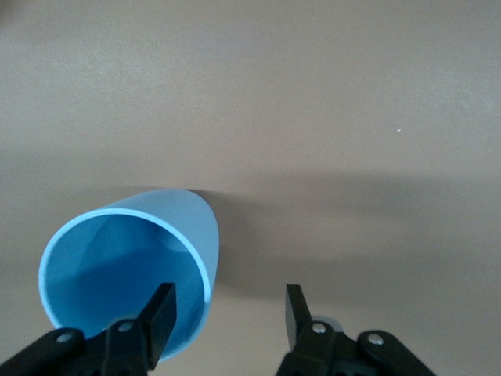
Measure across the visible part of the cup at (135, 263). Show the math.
Actual size ≈ 7.5 cm
Endpoints: (52, 238), (213, 287)
Size in pixels = sqrt((213 - 52)^2 + (287 - 238)^2) = 168 px
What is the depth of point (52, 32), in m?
0.21
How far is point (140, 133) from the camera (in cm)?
22.7
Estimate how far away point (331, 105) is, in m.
0.22
